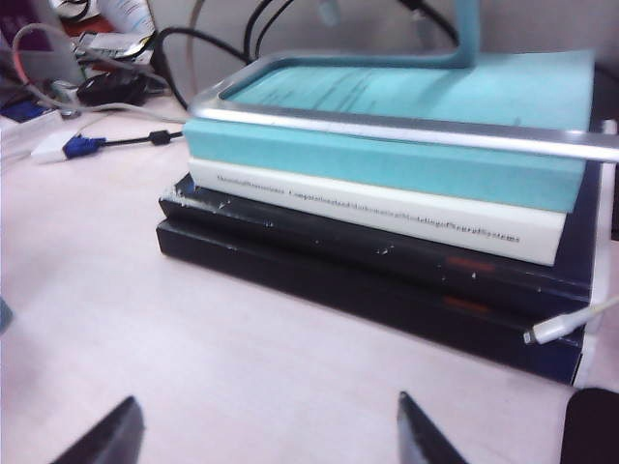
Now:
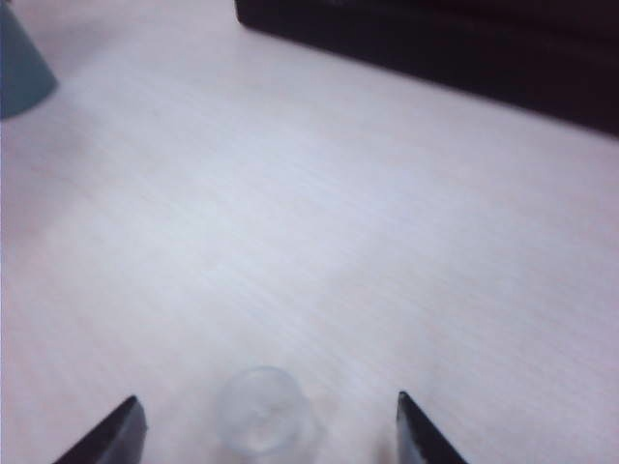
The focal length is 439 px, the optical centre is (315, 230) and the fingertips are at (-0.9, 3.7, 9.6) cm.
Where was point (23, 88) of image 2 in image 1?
out of view
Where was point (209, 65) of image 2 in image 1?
[139, 291]
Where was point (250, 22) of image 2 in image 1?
[171, 253]
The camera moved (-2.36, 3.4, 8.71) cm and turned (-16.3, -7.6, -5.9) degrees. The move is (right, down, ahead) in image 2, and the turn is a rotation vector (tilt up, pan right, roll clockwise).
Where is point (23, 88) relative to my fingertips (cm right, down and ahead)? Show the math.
In image 1: out of view, so can't triangulate
Depth by eye ≈ 24.4 cm
Right of the camera = (x - centre x) · depth / focal length = (23 - 315) · 24.4 / 439 = -16.2 cm
Down from the camera = (y - centre y) · depth / focal length = (88 - 230) · 24.4 / 439 = -7.9 cm
Offset = (right, down, depth) - fingertips = (-16.2, -7.9, 24.4) - (-0.9, 3.7, 9.6) = (-15.3, -11.6, 14.8) cm
Between the fingers? no
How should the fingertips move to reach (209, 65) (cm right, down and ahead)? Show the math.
In image 1: (139, 291)
Lens distortion: small
Without the rotation = (139, 291) rotated by (16.3, 7.6, 5.9) degrees = (204, 150)
Parallax in y = 150 - 65 = 85 px
Pixels from centre = 150 - 230 = -80 px
Depth = (focal length · move down - pixels from centre · move ahead) / parallax = (439 · 3.4 - (-80) · 8.71) / 85 = (1492.6 - (-696.8)) / 85 = 2189.4 / 85 = 25.8 cm
Right of the camera = (x - centre x) · depth / focal length = (209 - 315) · 25.8 / 439 = -6.2 cm
Down from the camera = (y - centre y) · depth / focal length = (65 - 230) · 25.8 / 439 = -9.7 cm
Offset = (right, down, depth) - fingertips = (-6.2, -9.7, 25.8) - (-0.9, 3.7, 9.6) = (-5.3, -13.4, 16.2) cm
Between the fingers? no
